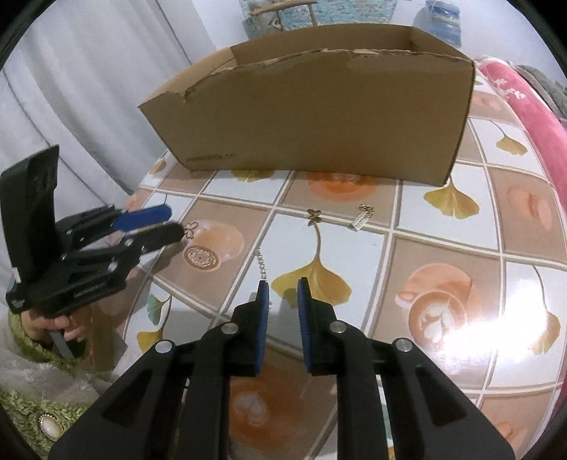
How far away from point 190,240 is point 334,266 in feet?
0.433

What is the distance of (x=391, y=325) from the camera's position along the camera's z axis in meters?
0.110

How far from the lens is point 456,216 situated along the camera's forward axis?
0.129 m

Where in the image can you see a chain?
(262, 264)

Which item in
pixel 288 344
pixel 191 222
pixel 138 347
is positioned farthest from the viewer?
pixel 191 222

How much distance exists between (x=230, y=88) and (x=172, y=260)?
15.7 centimetres

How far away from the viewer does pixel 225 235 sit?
0.183 m

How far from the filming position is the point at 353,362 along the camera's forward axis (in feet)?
0.192

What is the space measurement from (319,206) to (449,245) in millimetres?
107

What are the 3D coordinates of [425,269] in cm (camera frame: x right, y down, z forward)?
(9.5, 2.4, 12.0)

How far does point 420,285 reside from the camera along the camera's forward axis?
0.116 metres

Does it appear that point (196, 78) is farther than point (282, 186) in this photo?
Yes

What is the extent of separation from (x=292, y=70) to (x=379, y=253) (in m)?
0.134

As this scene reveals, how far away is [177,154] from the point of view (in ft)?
0.765

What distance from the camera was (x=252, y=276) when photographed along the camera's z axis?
15.5 centimetres

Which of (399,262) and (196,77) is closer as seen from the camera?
(399,262)

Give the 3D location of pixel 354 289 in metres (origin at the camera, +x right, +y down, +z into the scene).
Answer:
(0.046, 0.035, 0.129)

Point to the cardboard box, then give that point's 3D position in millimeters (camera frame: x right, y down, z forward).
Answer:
(319, 117), at (28, -83, 138)

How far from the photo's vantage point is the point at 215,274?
0.165 m
